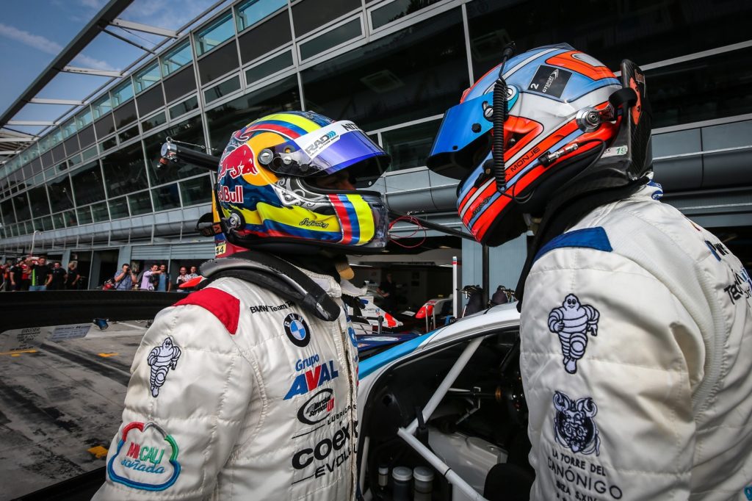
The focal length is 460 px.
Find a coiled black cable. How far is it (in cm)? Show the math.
Location: (499, 122)
Edge pixels: (498, 189), (508, 43)
Size in the image = √((508 - 498)² + (189 - 43)²) = 146 px
Physical size ≈ 23.8 cm
Depth = focal length · physical size / size in the image = 460 · 23.8 / 146 = 75.0 cm
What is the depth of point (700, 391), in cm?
53.0
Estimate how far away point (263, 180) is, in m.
0.847
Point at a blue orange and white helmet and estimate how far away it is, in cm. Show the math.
Location: (530, 134)
Edge pixels: (458, 211), (599, 62)
Size in the image = √((599 - 458)² + (211 - 62)²) = 205 px
Physical size ≈ 34.4 cm
Depth = focal length · physical size / size in the image = 460 · 34.4 / 205 = 77.2 cm
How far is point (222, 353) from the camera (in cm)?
60.2
